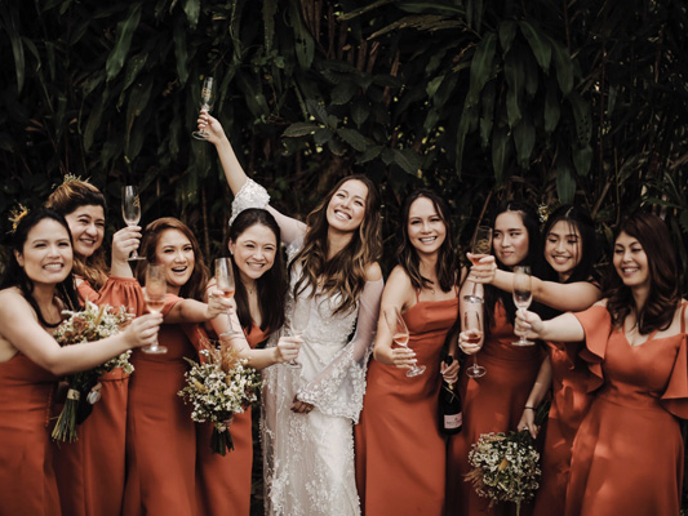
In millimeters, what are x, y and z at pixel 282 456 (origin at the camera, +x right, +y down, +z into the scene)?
(-332, 1061, 3861)

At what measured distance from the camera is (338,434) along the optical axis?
12.6 ft

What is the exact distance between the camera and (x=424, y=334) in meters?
3.83

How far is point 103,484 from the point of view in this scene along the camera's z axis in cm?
340

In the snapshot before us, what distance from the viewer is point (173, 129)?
16.1 ft

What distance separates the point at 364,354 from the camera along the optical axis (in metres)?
3.97

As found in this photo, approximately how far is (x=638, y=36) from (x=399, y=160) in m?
1.69

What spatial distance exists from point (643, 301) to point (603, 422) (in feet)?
1.95

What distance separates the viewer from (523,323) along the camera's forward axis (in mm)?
3098

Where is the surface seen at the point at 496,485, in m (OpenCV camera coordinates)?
(0.75, 1.13, 3.58)

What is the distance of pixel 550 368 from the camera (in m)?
3.77

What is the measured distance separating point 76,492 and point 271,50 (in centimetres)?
298

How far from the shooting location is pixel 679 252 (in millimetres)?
4226

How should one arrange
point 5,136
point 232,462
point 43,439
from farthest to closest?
1. point 5,136
2. point 232,462
3. point 43,439

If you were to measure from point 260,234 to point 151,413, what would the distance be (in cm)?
104

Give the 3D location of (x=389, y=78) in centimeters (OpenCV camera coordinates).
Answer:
(30, -120, 482)

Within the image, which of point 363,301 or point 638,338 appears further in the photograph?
point 363,301

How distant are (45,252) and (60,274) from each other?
0.11 meters

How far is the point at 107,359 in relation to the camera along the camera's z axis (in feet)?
9.24

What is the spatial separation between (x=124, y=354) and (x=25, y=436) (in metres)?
0.53

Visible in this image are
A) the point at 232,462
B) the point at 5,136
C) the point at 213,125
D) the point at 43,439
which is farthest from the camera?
the point at 5,136

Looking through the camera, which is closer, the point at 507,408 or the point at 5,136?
the point at 507,408
